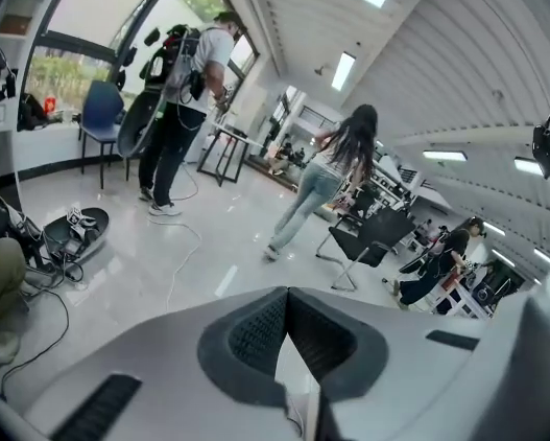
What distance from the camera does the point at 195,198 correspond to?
1691 millimetres

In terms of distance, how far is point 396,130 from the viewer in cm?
296.8

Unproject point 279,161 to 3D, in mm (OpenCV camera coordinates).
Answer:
(107, -1665, 4264)

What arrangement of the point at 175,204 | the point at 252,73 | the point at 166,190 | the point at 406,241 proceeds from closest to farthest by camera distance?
the point at 166,190 < the point at 175,204 < the point at 252,73 < the point at 406,241

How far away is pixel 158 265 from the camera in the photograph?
2.844ft

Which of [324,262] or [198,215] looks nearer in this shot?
[198,215]

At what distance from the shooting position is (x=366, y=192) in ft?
12.36

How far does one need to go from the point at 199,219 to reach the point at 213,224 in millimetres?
135

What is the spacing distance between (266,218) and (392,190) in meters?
3.94

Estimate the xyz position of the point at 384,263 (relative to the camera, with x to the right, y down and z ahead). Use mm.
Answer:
(2342, 971, 2924)

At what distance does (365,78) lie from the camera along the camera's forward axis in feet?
6.49

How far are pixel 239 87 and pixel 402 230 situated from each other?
13.226ft

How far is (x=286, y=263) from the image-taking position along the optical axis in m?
1.54

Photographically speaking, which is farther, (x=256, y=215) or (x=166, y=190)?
(x=256, y=215)

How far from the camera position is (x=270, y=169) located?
428.4 cm

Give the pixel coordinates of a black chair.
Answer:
(366, 248)

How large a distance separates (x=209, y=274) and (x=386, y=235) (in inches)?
65.85

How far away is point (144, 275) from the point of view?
76.9 cm
